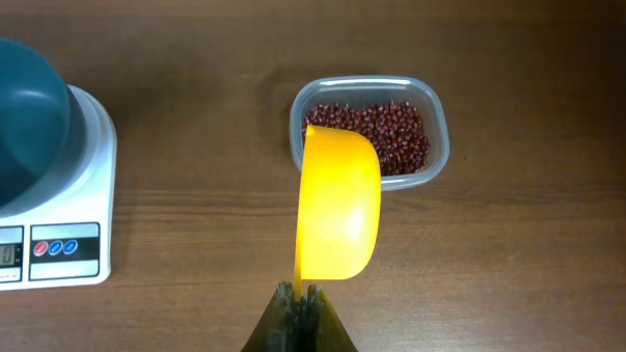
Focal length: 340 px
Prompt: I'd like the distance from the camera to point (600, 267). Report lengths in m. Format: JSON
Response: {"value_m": 0.411}

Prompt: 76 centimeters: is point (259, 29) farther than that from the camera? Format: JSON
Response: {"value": false}

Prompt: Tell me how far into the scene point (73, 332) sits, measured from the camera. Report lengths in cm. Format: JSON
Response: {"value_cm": 33.2}

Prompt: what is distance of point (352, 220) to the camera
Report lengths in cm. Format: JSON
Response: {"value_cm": 9.3}

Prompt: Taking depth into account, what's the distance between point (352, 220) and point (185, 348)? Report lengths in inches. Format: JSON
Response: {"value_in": 12.9}

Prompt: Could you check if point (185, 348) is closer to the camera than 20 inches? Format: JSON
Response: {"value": true}

